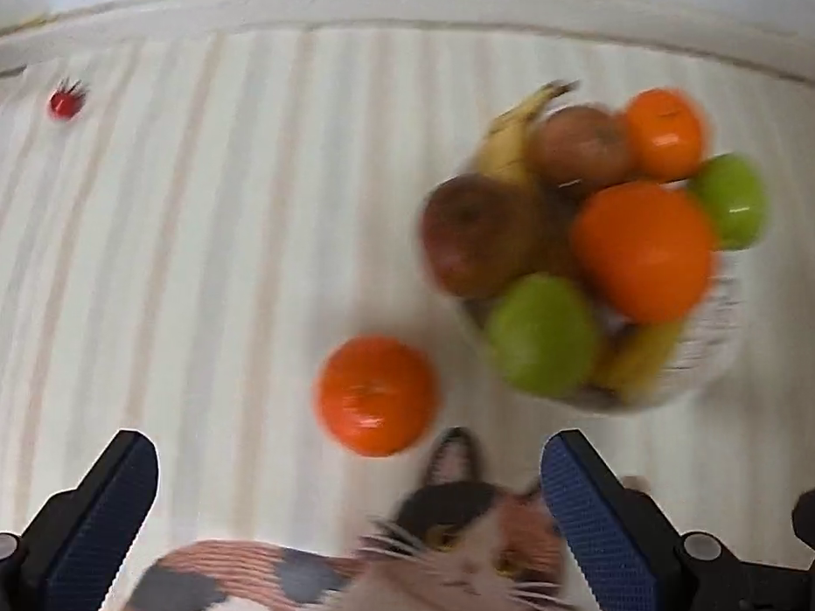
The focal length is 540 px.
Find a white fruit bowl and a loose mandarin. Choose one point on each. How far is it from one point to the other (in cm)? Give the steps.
White fruit bowl: pixel (705, 356), depth: about 27.3 cm
Loose mandarin: pixel (375, 396), depth: about 25.8 cm
Gap across the image: about 20.5 cm
Depth gap = 27.3 - 25.8 = 1.5 cm
Total distance = sqrt(gap across the image^2 + depth gap^2) = sqrt(20.5^2 + 1.5^2) = 20.6 cm
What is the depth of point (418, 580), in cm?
26.5
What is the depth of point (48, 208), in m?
0.379
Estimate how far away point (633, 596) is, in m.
0.067
